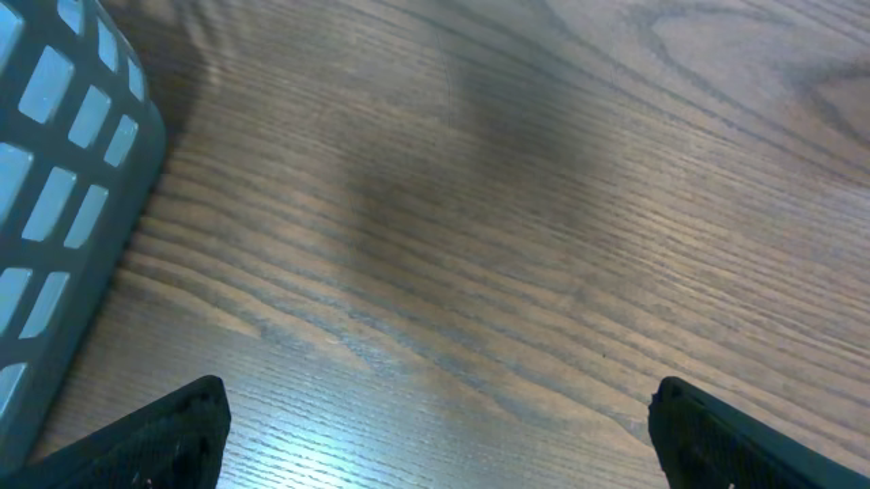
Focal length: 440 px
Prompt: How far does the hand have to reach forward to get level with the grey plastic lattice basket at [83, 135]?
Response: 0.090 m in the pointing direction.

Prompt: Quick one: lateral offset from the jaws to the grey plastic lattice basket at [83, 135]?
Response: I'd say 0.129 m left.

